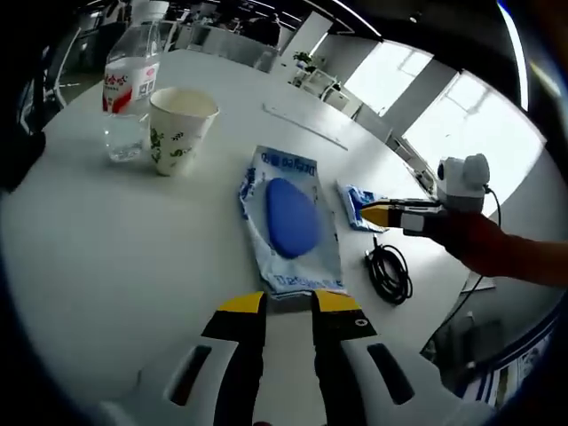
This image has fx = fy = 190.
the point at (350,229) depth (from camera) - 11.3 in
distance between the point at (244,223) and the point at (230,309) - 4.6 in
distance camera to the point at (244,223) - 7.5 in
measured depth of the point at (311,193) - 10.5 in
the point at (162,124) observed depth - 4.8 in
greater camera distance (the point at (424,107), the point at (230,309)) - the point at (424,107)
viewer distance to the point at (415,103) - 84.3 in
straight-line distance the point at (415,103) to the point at (424,107) - 7.7 in
